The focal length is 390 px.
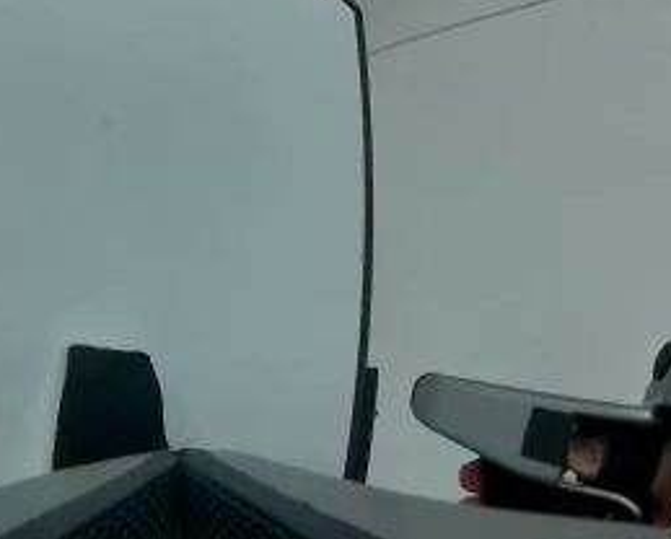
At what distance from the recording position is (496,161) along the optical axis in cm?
110.3

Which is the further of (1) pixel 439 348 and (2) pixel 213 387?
(1) pixel 439 348

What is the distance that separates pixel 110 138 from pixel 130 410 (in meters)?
0.205

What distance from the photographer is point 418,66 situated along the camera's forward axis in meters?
1.244

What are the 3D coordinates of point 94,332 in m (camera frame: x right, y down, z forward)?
(-0.160, 0.045, 0.228)

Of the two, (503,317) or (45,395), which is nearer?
(45,395)

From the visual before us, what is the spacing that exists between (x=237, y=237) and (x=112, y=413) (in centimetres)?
18.8

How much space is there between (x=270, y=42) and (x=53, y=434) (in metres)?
0.452

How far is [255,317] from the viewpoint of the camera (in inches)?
14.15

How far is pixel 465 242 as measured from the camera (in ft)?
3.629

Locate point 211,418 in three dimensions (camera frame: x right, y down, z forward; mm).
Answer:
(-99, 129, 309)

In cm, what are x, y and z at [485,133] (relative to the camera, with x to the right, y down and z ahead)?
(43.7, -37.3, 112.5)

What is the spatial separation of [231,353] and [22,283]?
189 millimetres

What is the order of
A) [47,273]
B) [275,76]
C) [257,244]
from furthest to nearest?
[275,76] > [257,244] > [47,273]

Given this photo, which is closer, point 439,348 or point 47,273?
point 47,273

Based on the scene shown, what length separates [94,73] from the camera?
0.237 m

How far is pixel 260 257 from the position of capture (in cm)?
37.0

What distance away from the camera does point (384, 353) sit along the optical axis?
1138 millimetres

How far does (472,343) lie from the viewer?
105.3cm

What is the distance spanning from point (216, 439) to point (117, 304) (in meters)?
0.151

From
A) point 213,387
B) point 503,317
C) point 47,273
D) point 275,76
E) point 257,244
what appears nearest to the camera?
point 47,273

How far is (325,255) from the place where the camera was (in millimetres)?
462

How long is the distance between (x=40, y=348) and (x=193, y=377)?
0.420 feet
